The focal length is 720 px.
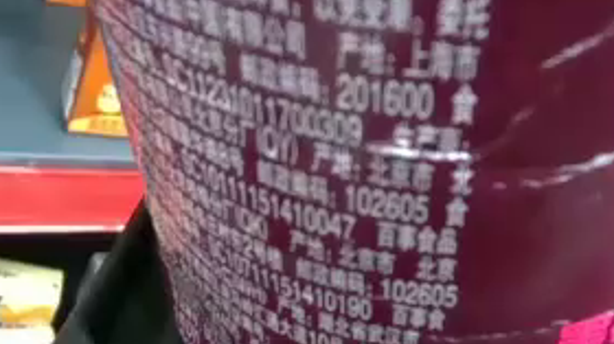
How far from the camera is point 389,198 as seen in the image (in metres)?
0.05

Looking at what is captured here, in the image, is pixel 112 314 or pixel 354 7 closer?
pixel 354 7

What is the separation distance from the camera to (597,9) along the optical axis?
0.140 ft

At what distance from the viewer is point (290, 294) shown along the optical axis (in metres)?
0.06

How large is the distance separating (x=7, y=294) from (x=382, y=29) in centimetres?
67.7

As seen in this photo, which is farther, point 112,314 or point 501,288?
point 112,314

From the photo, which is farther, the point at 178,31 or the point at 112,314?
the point at 112,314

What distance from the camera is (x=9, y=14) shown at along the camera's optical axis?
517 millimetres

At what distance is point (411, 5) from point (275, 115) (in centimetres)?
1.3

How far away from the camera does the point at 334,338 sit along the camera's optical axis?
0.207 ft

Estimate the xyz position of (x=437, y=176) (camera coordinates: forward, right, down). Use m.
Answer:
(0.051, 0.009, 0.000)

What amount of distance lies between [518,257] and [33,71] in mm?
476

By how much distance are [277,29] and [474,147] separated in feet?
0.05

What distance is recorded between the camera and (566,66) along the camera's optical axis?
45 millimetres

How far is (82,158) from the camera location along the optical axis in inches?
17.43

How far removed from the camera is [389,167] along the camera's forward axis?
51 millimetres

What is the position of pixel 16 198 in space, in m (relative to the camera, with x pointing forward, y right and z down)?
(0.427, -0.169, 0.015)

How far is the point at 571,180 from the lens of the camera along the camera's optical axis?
0.05 m

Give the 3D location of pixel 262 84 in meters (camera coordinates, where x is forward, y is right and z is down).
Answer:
(0.050, -0.003, -0.006)

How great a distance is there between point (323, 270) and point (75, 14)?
535 mm
